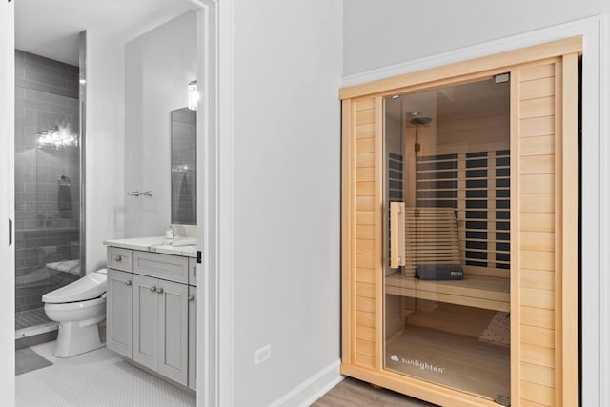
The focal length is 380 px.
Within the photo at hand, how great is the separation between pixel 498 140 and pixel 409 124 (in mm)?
506

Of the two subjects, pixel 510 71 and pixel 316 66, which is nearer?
pixel 510 71

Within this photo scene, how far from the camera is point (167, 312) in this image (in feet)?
7.54

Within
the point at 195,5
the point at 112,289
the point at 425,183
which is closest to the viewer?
the point at 195,5

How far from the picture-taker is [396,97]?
2365 millimetres

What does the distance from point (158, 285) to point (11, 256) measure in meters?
1.21

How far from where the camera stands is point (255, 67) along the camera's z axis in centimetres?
196

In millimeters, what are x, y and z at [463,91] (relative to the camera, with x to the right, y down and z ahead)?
(888, -624, 2137)

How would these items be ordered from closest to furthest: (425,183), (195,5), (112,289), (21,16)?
(195,5) → (425,183) → (112,289) → (21,16)

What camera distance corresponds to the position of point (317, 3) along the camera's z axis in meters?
2.42

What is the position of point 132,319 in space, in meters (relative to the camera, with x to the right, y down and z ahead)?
(-1.15, 0.77, 2.54)

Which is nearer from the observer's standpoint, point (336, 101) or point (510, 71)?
point (510, 71)

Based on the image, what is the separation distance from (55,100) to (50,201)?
3.33ft

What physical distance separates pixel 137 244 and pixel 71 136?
76.0 inches

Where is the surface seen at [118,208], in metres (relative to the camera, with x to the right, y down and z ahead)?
(-1.81, 0.05, 3.70)

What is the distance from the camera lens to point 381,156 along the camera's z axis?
7.95 ft

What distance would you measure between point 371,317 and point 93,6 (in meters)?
3.27

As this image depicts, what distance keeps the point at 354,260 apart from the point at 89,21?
3.11m

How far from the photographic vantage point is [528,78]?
192 centimetres

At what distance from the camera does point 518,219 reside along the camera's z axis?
1.94 meters

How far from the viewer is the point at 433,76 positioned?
2182 millimetres

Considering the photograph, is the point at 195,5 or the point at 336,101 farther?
the point at 336,101

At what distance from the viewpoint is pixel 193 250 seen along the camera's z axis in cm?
227
